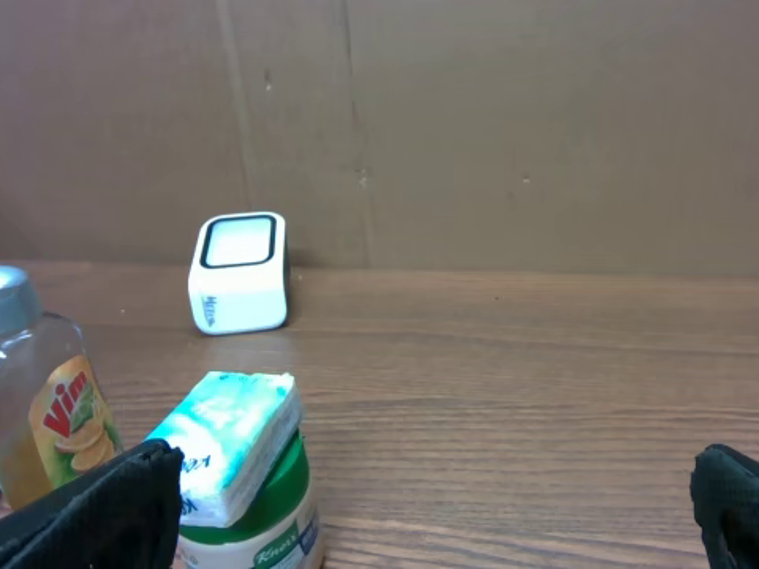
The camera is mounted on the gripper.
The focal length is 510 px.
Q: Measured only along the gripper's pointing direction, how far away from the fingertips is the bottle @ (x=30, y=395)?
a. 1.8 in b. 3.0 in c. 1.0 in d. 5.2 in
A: d. 5.2 in
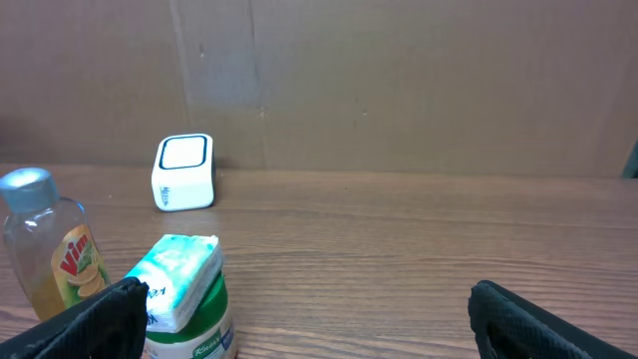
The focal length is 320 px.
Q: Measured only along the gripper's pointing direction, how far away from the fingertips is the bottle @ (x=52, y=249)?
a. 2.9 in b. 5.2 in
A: b. 5.2 in
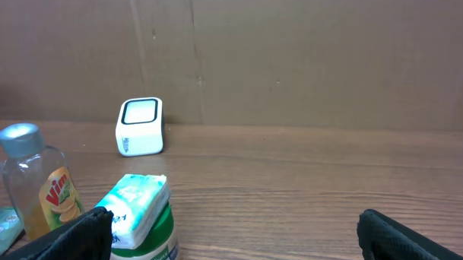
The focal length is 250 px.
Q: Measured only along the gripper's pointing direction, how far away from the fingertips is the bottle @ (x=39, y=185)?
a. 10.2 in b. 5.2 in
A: b. 5.2 in
